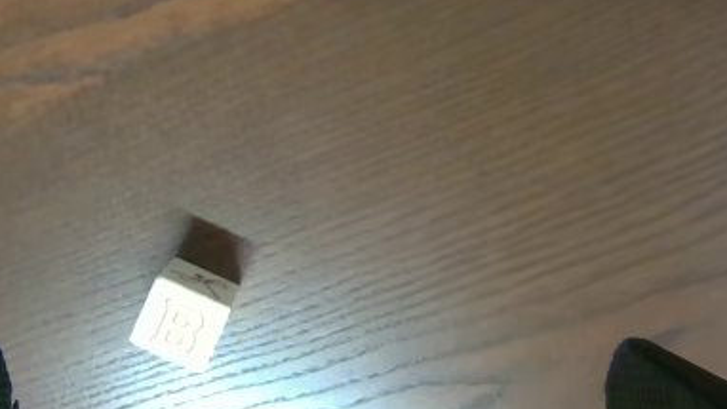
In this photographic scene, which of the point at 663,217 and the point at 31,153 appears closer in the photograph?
the point at 31,153

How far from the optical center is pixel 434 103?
9.98 inches

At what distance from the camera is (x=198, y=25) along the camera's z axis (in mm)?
242

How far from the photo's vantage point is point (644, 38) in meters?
0.255

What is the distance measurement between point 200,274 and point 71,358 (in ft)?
0.243

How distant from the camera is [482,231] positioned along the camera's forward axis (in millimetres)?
263

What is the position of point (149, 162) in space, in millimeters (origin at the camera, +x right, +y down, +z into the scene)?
(-89, -17, 249)

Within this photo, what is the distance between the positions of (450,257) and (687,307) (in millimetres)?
101

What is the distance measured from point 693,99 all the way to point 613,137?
35mm

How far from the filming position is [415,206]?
0.260 m

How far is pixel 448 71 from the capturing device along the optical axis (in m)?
0.252

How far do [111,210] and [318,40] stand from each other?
0.112 meters

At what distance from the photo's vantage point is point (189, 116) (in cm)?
24.7

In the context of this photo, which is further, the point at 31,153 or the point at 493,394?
the point at 493,394

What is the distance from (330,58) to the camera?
0.812ft

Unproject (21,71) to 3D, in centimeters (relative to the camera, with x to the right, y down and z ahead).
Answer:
(-14.2, -5.5, 23.9)

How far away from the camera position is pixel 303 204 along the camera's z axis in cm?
25.6

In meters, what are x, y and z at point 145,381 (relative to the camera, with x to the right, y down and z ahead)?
(-0.095, 0.076, 0.264)

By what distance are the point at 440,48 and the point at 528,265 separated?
0.317 feet

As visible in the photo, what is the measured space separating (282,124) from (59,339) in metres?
0.134
